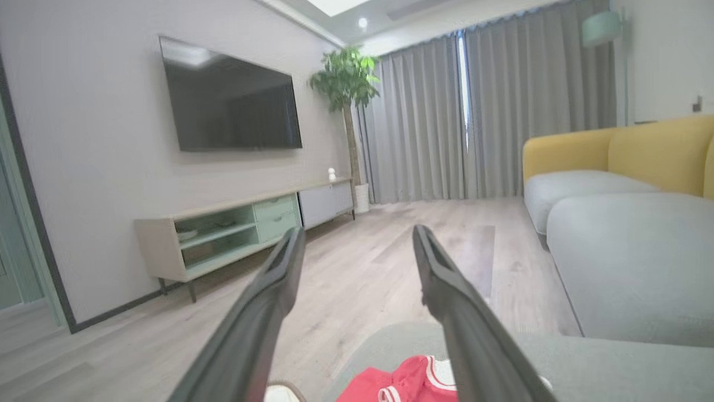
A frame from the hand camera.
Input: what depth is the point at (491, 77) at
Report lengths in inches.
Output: Approximately 123.7 in.
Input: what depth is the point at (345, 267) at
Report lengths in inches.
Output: Approximately 69.3 in.
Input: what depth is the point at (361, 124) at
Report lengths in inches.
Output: Approximately 156.0 in.
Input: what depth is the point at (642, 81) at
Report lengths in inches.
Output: Approximately 84.0 in.
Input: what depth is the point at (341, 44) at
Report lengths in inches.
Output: Approximately 139.9 in.
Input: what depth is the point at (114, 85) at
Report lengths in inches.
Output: Approximately 58.4 in.
